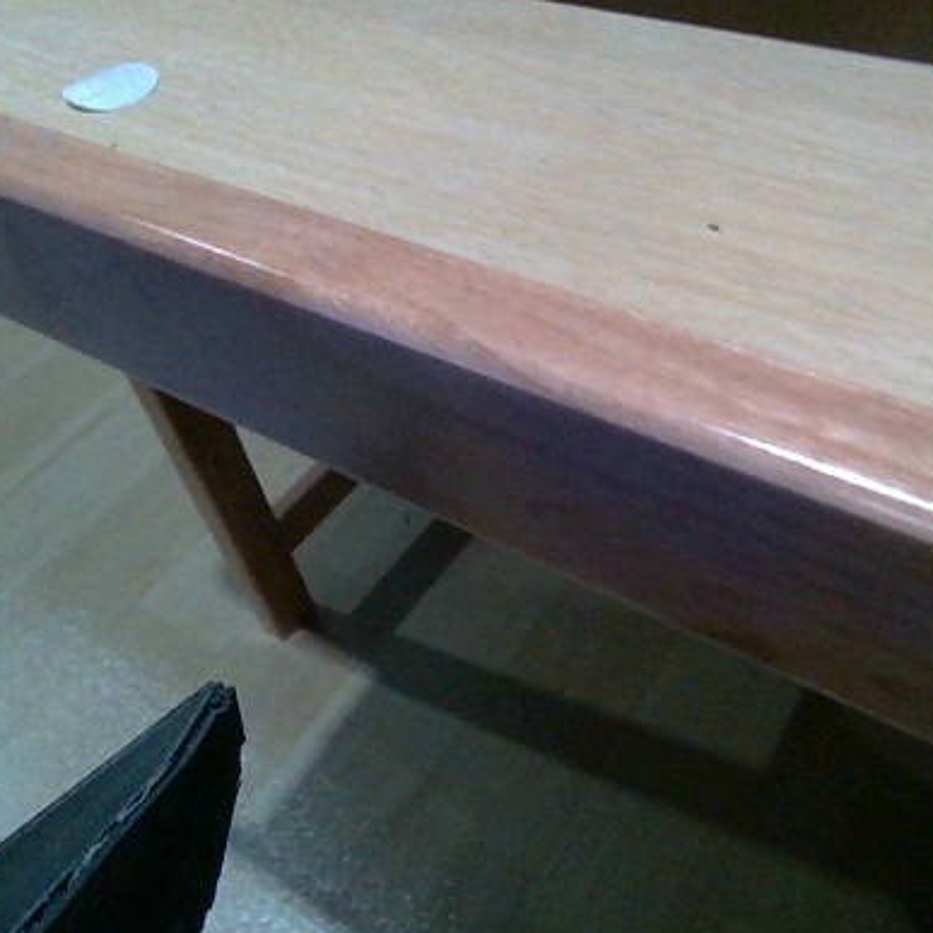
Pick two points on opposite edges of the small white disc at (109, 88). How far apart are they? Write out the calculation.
True size ≈ 2.4 cm
Endpoints: (66, 103), (158, 72)
Apparent size = sqrt((158 - 66)^2 + (103 - 72)^2) = 97 px
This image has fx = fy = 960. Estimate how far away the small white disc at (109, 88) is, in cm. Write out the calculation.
Distance = focal length * true size / apparent size = 960 * 2.4 / 97 = 23.8 cm
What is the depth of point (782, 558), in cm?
11.9
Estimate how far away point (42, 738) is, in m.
0.911
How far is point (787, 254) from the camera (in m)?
0.178
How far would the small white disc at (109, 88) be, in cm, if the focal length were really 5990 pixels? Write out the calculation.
Distance = focal length * true size / apparent size = 5990 * 2.4 / 97 = 148.2 cm
